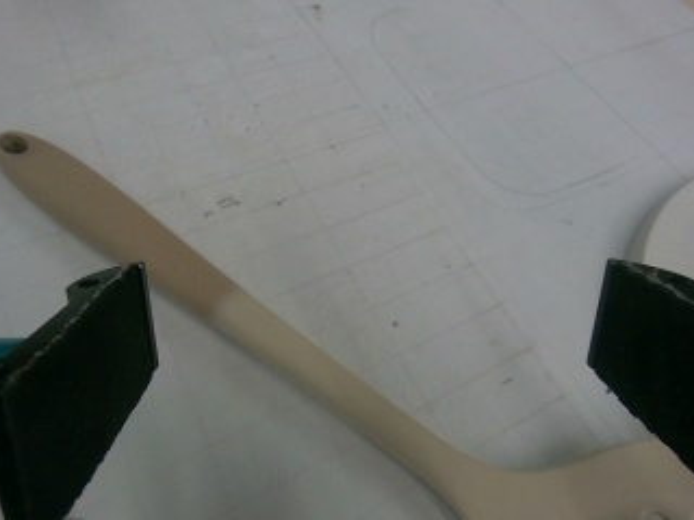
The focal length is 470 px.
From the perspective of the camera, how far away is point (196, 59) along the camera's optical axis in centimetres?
23.4

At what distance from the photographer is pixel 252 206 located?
0.195 metres

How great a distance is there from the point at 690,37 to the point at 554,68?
112mm

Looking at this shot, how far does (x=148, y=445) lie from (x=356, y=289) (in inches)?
3.54

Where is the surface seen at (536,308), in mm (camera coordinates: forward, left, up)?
(191, -75, -19)

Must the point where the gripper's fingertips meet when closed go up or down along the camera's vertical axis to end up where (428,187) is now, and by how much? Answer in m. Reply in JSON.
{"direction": "up", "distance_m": 0.039}

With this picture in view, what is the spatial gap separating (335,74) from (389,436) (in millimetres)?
180

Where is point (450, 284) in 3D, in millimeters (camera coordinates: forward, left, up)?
(191, -41, -10)

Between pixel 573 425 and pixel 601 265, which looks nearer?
pixel 573 425

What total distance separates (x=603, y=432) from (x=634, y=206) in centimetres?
11.2

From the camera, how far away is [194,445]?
0.147m

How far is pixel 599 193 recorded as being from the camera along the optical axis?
228 mm

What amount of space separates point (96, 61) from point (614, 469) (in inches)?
10.89

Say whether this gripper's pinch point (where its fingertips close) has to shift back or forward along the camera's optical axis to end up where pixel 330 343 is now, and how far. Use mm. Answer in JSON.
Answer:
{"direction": "forward", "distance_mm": 58}

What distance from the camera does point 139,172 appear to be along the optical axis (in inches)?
7.66

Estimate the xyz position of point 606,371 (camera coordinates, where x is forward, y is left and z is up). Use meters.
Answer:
(0.092, -0.049, -0.021)

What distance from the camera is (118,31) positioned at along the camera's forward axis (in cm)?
23.6

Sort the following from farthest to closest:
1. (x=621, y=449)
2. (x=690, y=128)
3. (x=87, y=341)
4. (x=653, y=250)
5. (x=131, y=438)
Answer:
(x=690, y=128)
(x=653, y=250)
(x=621, y=449)
(x=131, y=438)
(x=87, y=341)

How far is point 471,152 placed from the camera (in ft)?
0.752

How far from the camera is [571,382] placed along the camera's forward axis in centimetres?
17.8

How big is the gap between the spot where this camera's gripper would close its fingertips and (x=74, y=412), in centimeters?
6.5

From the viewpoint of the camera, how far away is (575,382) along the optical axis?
0.178 meters

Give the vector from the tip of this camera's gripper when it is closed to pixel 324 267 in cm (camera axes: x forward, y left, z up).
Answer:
(7.3, 1.2, 0.3)

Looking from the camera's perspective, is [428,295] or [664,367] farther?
[428,295]

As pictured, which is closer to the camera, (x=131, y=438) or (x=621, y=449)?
(x=131, y=438)

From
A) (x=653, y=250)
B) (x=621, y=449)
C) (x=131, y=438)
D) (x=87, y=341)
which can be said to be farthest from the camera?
(x=653, y=250)

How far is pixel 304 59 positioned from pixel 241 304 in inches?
5.71
